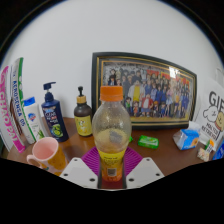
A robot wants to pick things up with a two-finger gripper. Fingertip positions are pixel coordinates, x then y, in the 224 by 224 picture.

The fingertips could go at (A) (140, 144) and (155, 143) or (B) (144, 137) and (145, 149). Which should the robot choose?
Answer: B

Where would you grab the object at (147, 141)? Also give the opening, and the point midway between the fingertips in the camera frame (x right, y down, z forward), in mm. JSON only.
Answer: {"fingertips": [[138, 149], [139, 135]], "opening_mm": 85, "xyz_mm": [109, 124, 333]}

